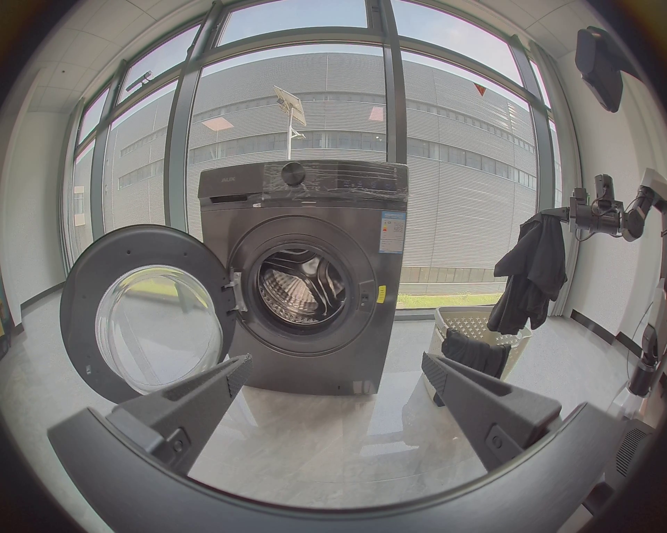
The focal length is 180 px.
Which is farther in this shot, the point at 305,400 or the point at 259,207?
the point at 305,400

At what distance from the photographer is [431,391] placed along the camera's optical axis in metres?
0.61

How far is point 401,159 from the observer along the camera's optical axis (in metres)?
0.85

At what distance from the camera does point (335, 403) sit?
61.0 cm

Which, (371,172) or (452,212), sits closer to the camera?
(371,172)

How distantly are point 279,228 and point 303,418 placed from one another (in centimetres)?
67.2

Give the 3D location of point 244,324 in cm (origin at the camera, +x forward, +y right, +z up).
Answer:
(54.7, -29.7, -19.6)

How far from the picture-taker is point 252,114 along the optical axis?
0.91 meters

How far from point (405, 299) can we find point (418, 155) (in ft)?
3.16

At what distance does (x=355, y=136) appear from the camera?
0.95 metres

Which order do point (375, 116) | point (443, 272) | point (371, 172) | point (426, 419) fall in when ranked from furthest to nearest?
point (443, 272) → point (375, 116) → point (426, 419) → point (371, 172)

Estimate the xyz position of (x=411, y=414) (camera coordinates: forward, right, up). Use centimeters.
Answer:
(54.1, 30.2, -57.5)

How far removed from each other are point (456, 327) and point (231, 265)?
3.040 feet

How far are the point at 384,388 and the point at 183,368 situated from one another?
2.452 feet

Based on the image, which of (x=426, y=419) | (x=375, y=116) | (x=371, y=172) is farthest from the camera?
(x=375, y=116)

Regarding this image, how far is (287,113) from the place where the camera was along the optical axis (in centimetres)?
90.2

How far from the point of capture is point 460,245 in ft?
3.61

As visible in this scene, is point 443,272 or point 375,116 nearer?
point 375,116

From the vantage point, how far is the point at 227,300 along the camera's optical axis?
46.0 centimetres

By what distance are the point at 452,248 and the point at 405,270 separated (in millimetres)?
372

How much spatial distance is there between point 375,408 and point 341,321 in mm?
415

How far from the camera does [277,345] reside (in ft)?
1.85

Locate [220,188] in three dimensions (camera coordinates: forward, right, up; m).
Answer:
(0.418, -0.310, 0.212)
